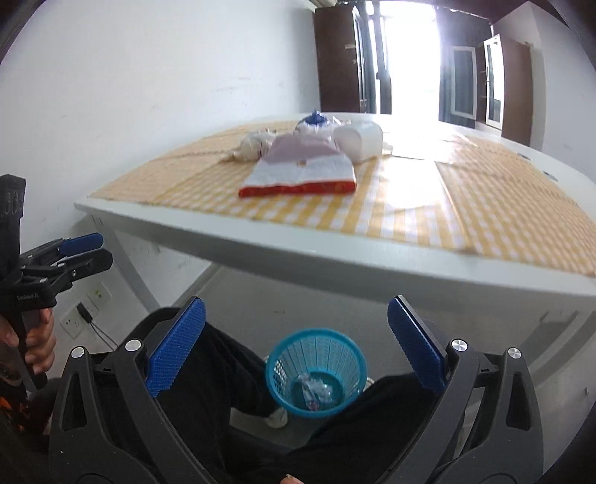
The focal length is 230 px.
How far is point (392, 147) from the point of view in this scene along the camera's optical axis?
0.399m

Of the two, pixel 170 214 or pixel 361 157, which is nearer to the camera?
pixel 170 214

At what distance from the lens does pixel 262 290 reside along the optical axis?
1.100 m

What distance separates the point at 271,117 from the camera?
1.190 meters

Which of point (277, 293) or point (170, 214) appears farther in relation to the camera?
point (277, 293)

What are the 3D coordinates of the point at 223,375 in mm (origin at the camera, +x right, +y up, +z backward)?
(-145, -273, -374)

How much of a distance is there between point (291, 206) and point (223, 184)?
13.2 cm

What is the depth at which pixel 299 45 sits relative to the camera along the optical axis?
1591 millimetres

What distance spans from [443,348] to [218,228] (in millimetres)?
205

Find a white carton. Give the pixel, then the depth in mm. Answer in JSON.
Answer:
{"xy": [359, 141], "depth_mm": 321}

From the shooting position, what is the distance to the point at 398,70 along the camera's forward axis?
8.309ft

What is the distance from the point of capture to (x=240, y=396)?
0.434 metres

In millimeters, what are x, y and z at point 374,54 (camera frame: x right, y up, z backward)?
(1143, 2704, -2442)

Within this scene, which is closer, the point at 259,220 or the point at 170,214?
the point at 259,220

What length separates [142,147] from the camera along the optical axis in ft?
2.283

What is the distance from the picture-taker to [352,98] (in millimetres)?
2109

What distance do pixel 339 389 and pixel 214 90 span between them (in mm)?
1434

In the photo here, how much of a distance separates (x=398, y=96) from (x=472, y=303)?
374.6 centimetres
